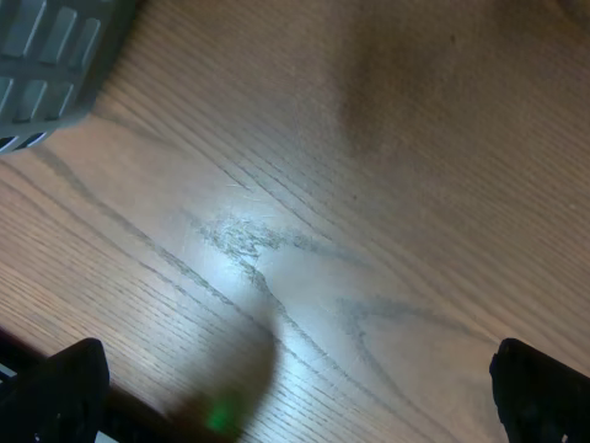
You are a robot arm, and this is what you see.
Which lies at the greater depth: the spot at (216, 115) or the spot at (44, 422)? the spot at (216, 115)
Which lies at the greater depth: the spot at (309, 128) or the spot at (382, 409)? the spot at (382, 409)
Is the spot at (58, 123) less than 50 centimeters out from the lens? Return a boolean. true
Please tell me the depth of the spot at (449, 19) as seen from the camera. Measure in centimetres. 22.6 centimeters
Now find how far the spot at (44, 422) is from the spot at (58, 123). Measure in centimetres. 20.0 centimeters
